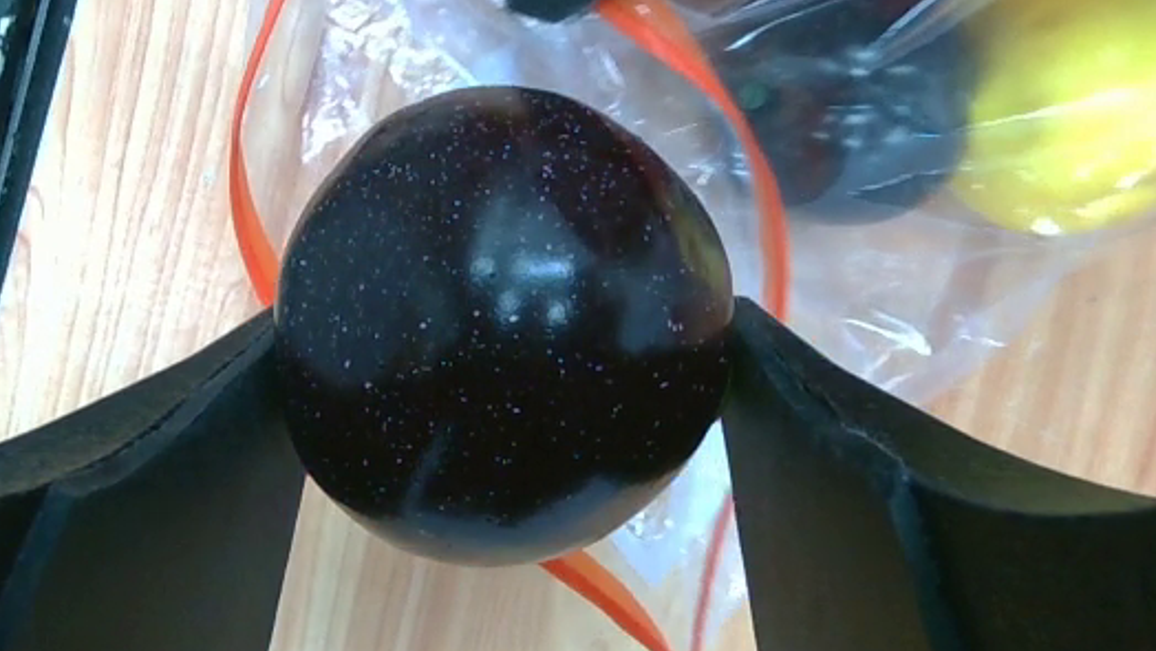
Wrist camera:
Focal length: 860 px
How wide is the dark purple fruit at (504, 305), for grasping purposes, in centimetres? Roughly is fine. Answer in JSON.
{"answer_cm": 6}
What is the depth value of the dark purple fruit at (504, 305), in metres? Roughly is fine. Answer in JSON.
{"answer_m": 0.10}
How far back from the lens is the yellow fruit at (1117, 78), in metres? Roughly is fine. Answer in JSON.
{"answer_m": 0.21}
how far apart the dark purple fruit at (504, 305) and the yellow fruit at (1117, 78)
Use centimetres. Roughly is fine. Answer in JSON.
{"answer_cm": 18}
